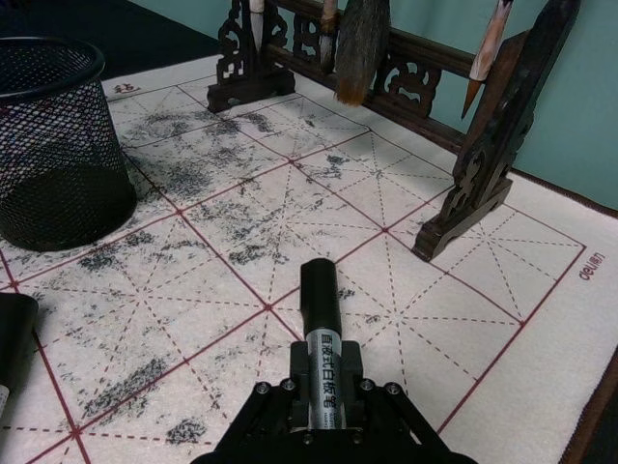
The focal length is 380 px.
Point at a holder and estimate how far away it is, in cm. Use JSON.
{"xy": [58, 146], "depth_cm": 19.6}
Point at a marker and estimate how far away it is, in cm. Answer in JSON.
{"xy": [319, 319], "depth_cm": 16.9}
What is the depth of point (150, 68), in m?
0.44
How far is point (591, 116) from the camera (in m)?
0.28
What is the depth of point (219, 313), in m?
0.20
